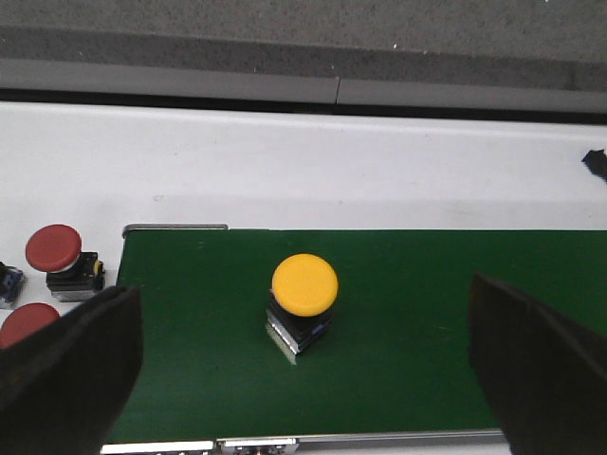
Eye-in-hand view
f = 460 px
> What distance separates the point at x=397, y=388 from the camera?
0.310 m or so.
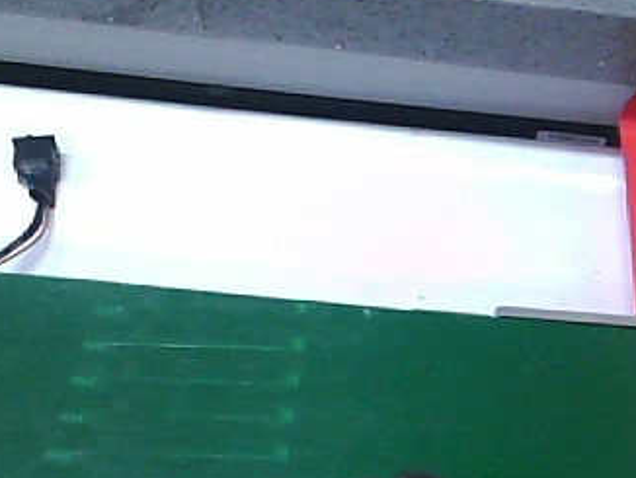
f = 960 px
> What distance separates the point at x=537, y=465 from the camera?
0.324 m or so.
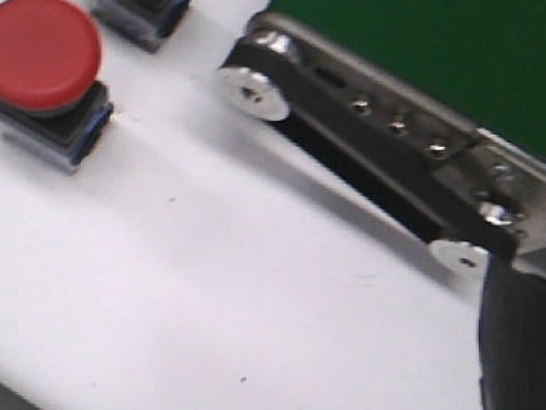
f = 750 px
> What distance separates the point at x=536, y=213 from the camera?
0.269 m or so.
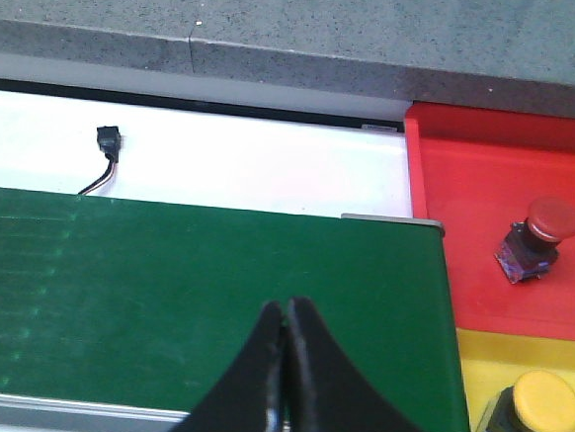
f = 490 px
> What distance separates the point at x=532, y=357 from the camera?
0.373 m or so.
